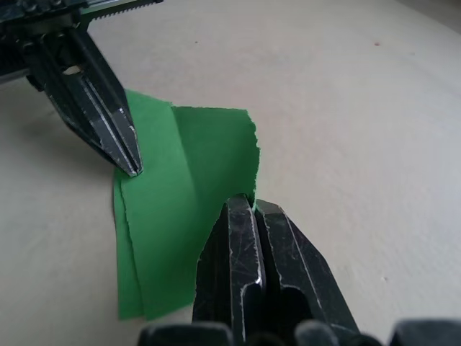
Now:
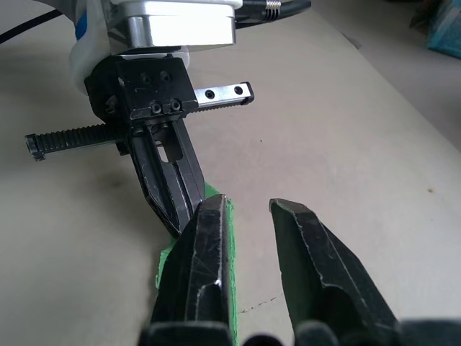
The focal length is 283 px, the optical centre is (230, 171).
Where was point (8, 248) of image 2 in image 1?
out of view
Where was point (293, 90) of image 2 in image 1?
out of view
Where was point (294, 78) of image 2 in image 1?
out of view
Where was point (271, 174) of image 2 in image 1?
[213, 68]
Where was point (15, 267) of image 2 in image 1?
out of view
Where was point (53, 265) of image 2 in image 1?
[19, 209]
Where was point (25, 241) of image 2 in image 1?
out of view
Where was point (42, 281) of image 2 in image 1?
[11, 225]
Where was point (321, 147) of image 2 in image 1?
[261, 27]
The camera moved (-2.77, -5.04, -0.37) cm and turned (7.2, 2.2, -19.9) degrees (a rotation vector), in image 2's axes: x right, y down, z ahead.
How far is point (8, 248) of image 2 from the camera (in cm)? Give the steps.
Match in image 1: out of view, so can't triangulate
Depth by eye ≈ 14.4 cm
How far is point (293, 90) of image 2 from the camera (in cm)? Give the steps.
Match in image 1: out of view, so can't triangulate
Depth by eye ≈ 27.3 cm
